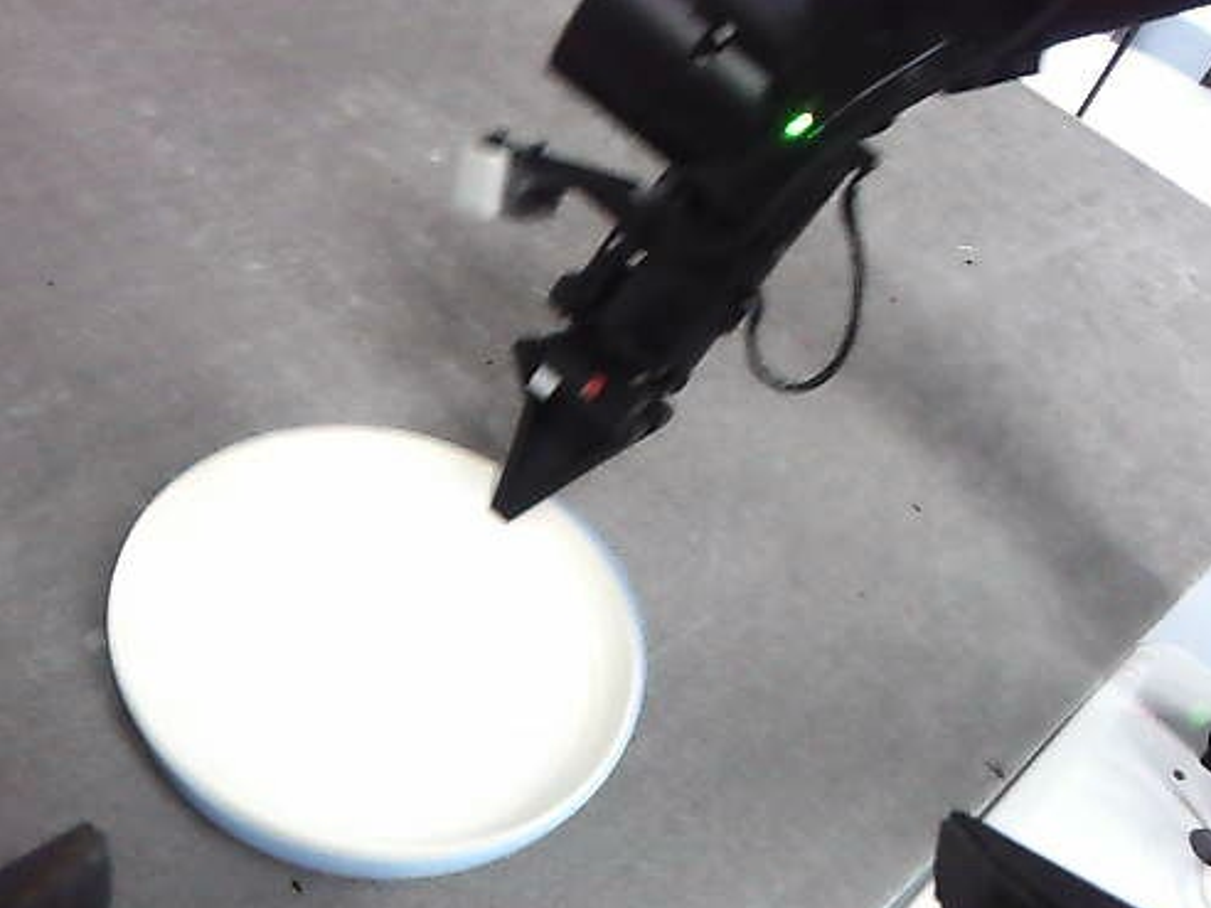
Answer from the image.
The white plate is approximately 22 cm in width.
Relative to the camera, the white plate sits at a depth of 46 cm.
